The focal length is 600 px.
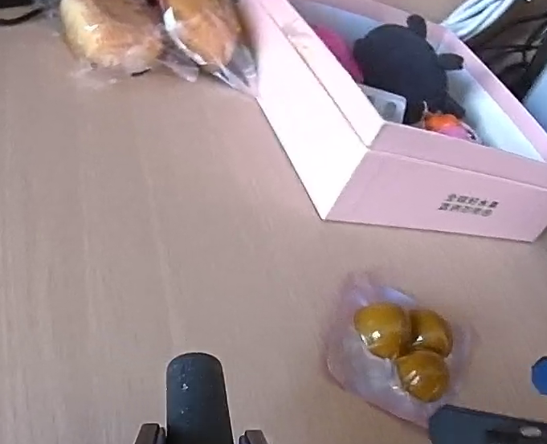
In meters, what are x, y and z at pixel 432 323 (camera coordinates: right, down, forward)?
(0.074, 0.046, 0.270)

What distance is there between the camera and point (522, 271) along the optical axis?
37.9 cm

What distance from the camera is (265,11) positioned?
0.38m

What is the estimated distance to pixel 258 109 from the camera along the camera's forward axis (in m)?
0.38

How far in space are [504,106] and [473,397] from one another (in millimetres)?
254

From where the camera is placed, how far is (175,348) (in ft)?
0.72

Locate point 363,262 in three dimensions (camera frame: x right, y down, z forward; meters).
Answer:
(0.046, 0.020, 0.307)

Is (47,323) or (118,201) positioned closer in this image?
(47,323)

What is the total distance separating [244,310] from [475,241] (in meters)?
0.20

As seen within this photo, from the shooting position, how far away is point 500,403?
10.84 inches

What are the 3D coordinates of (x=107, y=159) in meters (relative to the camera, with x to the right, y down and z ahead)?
(-0.079, -0.031, 0.282)

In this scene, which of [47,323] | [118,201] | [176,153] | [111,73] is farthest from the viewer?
[111,73]

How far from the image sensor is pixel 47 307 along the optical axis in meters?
0.21

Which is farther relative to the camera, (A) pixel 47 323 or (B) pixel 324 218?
(B) pixel 324 218

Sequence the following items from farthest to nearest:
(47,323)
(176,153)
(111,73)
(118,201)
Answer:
(111,73) > (176,153) > (118,201) > (47,323)

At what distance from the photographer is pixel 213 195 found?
29.5 centimetres

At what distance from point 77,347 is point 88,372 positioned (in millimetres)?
11

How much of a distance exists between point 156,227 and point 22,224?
0.06 metres

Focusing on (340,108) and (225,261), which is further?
(340,108)

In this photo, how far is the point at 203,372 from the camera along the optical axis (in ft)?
0.49

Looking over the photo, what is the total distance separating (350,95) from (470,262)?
13.0 centimetres

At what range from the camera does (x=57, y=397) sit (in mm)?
182

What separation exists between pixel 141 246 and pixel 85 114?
95mm
